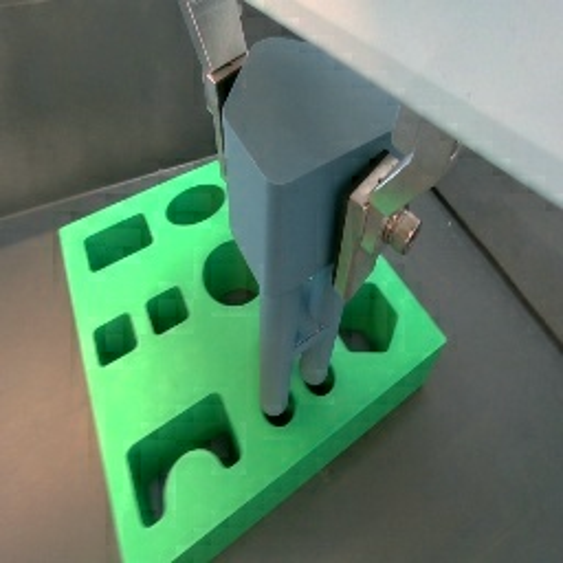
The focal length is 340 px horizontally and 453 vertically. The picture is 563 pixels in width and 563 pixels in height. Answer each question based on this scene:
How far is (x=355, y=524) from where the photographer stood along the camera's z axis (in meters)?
0.232

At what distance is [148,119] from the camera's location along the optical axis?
1.276ft

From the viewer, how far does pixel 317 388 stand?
0.247 m

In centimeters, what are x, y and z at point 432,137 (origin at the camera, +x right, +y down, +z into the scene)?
(4.1, -2.8, 8.8)

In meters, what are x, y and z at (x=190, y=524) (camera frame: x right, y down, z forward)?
(-0.046, 0.100, 0.186)

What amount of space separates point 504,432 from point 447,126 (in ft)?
0.877

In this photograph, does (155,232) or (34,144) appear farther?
(34,144)

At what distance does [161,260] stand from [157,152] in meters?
0.172

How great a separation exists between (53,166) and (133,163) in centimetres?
8.1

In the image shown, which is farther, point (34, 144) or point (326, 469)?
point (34, 144)

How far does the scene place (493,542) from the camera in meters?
0.227

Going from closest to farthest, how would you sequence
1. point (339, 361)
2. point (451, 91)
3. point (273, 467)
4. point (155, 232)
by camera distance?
point (451, 91), point (273, 467), point (339, 361), point (155, 232)

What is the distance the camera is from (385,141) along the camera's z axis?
11.8 cm

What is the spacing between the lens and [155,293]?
0.263m

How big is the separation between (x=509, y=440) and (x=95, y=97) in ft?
1.478

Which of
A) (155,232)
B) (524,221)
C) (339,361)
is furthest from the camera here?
(524,221)

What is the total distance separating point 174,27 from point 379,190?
341 millimetres

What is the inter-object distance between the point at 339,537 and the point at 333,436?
0.057 metres

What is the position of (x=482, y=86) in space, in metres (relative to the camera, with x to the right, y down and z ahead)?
(0.037, -0.026, 0.061)

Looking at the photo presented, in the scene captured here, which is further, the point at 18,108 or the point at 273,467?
the point at 18,108

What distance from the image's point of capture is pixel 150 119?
1.278 feet

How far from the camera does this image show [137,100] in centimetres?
37.6

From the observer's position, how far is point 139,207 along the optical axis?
309mm
